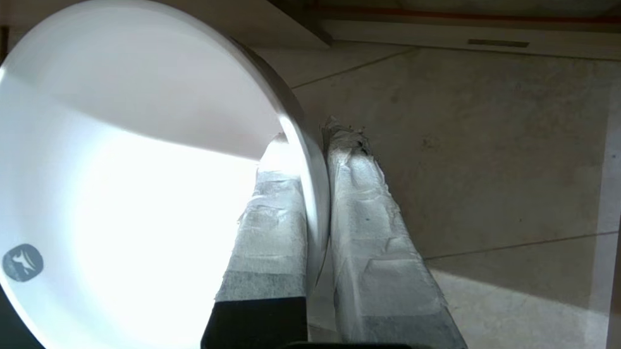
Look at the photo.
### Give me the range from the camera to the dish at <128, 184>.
15.1 cm

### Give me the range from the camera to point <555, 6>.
49.1 cm

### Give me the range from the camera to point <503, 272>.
65.0 cm

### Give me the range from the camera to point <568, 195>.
61.6 cm

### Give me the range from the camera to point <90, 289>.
13.9 cm

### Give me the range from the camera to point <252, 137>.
14.3 cm

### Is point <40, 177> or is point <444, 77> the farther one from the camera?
Point <444, 77>

